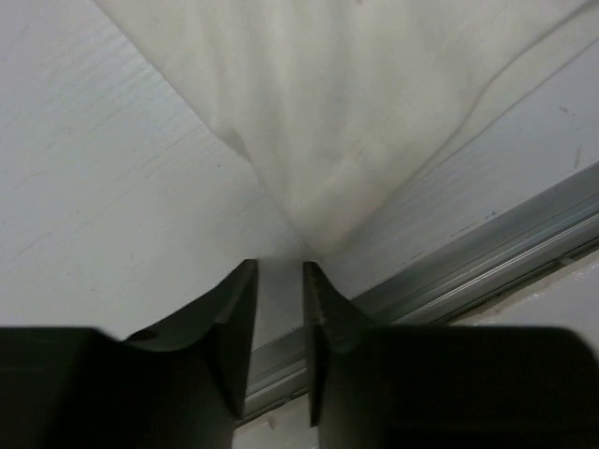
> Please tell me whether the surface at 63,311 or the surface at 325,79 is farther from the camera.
The surface at 63,311 is more distant.
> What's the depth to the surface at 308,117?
It's 13.6 centimetres away.
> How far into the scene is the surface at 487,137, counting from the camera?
I'd say 13.6 centimetres.
